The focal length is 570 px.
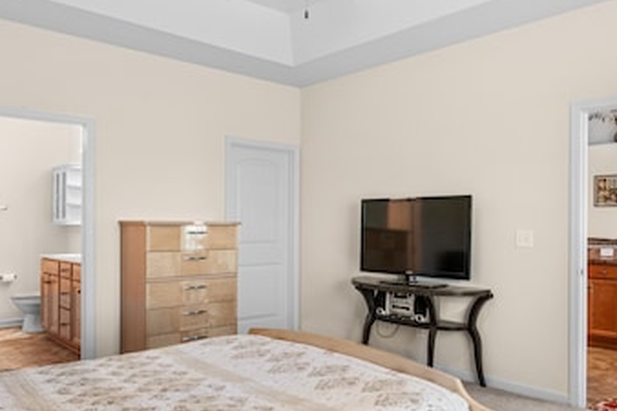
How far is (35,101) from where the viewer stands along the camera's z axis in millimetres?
4223

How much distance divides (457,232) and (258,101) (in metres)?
2.41

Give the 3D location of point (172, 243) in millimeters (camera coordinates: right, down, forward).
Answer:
(-1064, 308, 4458)

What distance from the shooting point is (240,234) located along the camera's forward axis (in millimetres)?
5484

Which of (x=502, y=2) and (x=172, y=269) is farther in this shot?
(x=172, y=269)

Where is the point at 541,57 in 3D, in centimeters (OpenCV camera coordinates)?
(164, -103, 403)

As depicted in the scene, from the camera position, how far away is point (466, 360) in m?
4.38

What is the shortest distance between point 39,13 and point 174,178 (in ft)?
5.33

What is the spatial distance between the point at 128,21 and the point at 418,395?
11.2 feet

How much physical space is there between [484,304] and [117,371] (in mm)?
2935

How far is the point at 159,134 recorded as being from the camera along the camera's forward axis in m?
4.91

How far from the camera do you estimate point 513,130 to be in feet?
13.7

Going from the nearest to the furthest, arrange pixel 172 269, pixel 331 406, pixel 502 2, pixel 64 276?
pixel 331 406 → pixel 502 2 → pixel 172 269 → pixel 64 276

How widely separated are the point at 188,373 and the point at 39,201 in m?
5.56

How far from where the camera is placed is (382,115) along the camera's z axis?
16.7 ft

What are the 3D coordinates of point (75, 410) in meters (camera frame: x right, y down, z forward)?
(-0.73, 0.64, 1.76)

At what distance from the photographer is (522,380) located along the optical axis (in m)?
4.03

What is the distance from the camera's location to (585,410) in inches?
144

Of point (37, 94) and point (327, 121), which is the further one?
point (327, 121)

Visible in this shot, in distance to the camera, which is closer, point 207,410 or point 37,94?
point 207,410

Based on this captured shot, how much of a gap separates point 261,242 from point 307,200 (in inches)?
24.9

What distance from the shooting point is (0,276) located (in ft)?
21.6

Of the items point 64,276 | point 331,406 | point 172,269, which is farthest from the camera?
point 64,276
